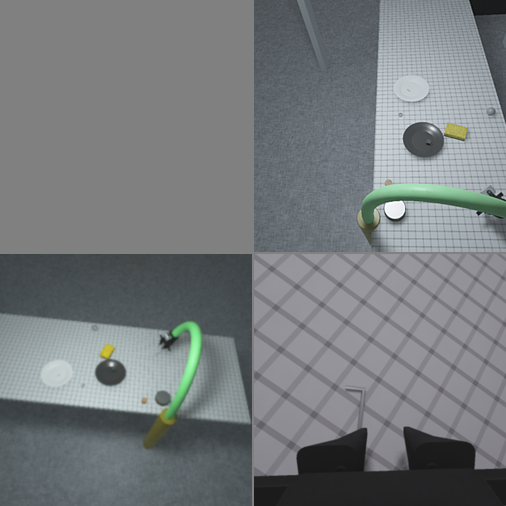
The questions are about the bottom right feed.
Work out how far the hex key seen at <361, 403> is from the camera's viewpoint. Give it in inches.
6.5 inches

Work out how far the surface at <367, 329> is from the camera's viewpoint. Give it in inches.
7.1 inches

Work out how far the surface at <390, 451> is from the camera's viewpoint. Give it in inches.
6.6 inches

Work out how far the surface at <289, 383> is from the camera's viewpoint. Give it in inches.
6.3 inches

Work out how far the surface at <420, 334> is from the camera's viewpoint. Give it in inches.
7.5 inches

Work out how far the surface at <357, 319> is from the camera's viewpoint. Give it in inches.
7.1 inches

